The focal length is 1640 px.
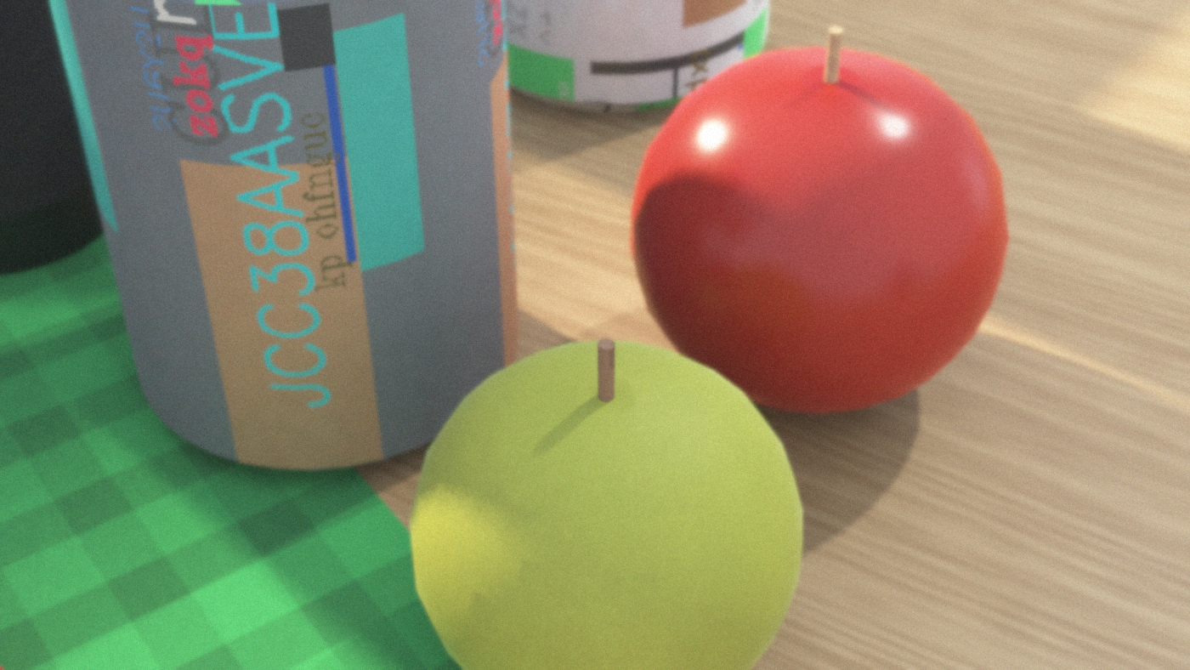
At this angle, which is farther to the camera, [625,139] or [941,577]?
[625,139]

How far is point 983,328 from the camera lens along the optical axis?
348mm

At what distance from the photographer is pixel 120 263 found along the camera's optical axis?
0.30 m

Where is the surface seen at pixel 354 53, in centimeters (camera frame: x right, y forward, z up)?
(-3.7, 25.6, 4.4)

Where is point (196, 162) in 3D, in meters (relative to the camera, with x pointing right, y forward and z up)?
(-0.064, 0.265, 0.028)

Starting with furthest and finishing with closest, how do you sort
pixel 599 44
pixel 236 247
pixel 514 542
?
pixel 599 44
pixel 236 247
pixel 514 542

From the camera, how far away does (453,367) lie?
0.31 m

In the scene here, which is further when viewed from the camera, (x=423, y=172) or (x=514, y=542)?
(x=423, y=172)

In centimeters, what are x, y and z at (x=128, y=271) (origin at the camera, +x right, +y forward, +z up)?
(-8.3, 29.4, 1.1)

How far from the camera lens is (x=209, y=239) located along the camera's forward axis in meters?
0.28

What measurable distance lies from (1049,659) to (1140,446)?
0.06 meters

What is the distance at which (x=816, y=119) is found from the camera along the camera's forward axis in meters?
0.29

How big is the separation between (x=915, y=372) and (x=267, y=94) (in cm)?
12.7

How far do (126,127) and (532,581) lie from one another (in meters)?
0.10

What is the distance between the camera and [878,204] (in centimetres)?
28.4

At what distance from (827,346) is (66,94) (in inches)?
6.85

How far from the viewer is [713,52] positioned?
1.337ft

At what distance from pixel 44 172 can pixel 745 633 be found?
19.6 cm

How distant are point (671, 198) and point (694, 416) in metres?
0.07

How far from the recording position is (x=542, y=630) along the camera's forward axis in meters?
0.23

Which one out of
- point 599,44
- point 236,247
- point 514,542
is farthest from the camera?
point 599,44

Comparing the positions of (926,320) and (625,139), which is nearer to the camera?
(926,320)

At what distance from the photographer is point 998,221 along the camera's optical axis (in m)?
0.30
